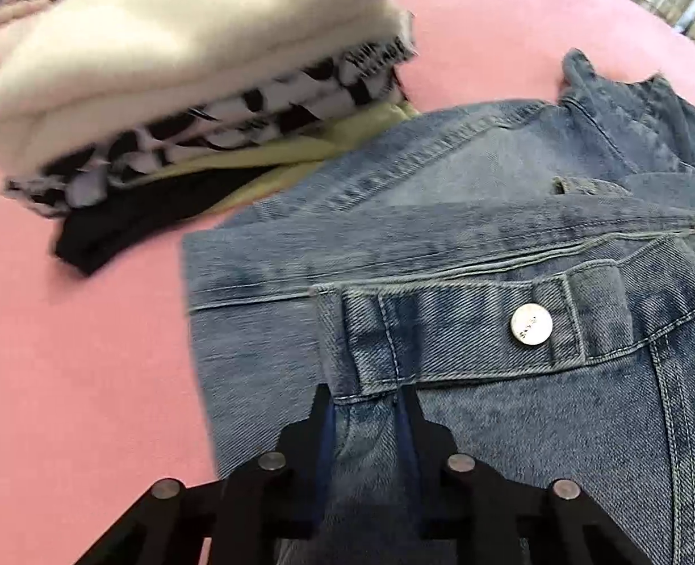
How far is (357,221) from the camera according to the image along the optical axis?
6.09 inches

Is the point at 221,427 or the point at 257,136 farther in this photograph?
the point at 257,136

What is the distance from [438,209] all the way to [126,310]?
0.177 meters

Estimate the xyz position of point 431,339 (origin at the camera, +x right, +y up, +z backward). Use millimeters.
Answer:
(31, -20, -123)

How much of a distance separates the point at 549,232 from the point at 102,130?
234 millimetres

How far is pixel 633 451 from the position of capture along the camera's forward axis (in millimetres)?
82

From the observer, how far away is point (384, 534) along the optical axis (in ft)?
0.291

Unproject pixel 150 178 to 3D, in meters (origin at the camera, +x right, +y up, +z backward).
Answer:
(-0.124, 0.067, -0.189)

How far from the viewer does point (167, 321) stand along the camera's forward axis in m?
0.165

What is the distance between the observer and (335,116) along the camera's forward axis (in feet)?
0.626

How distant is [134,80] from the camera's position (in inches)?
5.03

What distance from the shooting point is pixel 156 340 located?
160 mm

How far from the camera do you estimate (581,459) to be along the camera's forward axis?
0.087 metres

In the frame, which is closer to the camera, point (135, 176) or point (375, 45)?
point (375, 45)

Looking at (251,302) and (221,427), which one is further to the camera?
(251,302)

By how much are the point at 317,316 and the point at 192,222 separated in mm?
115

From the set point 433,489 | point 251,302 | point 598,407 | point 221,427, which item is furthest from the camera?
point 251,302

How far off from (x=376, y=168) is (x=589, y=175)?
4.73 inches

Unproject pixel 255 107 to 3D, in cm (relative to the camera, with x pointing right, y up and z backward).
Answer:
(-5.1, 9.6, -17.0)

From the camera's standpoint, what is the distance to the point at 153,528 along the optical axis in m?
0.049

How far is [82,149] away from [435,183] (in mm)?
202

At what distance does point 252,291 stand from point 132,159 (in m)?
0.123

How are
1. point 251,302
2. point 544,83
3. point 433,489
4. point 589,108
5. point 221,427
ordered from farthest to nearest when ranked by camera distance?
point 544,83, point 589,108, point 251,302, point 221,427, point 433,489
